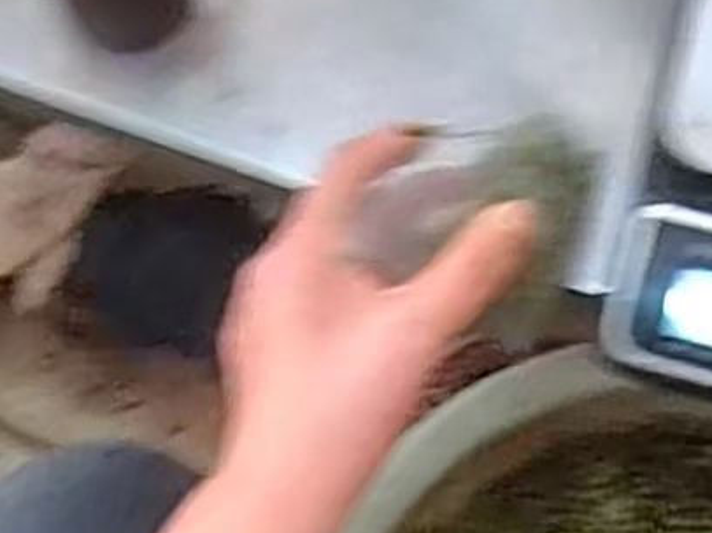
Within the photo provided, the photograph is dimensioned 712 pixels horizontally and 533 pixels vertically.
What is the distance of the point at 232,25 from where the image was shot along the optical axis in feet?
1.701

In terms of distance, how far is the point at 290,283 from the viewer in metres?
0.370

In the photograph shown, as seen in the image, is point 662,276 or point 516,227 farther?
point 662,276

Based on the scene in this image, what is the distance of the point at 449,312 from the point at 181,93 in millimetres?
199

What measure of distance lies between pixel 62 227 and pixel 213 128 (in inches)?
10.26

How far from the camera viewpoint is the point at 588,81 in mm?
489

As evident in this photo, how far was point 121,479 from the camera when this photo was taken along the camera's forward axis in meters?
0.432

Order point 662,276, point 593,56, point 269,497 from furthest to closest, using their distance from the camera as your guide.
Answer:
point 593,56
point 662,276
point 269,497

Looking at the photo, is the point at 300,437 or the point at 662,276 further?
the point at 662,276

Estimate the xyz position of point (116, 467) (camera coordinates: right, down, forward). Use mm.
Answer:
(-87, 74, 430)

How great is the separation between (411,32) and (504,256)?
181 millimetres

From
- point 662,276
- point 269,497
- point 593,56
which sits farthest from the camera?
point 593,56

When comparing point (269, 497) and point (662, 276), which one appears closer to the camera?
point (269, 497)

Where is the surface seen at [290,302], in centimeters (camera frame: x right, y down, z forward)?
(-2.1, 1.1, 36.8)

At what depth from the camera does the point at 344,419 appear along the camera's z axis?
35.3cm

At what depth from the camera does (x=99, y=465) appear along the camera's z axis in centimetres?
42.4

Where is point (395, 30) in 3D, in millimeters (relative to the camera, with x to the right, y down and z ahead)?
(18, -107, 513)

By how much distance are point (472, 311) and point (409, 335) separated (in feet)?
0.074

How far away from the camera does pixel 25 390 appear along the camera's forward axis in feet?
3.096

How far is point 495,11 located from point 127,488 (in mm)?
258

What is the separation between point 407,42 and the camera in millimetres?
510

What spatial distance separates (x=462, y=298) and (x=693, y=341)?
0.353 ft

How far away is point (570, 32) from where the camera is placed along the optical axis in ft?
1.640
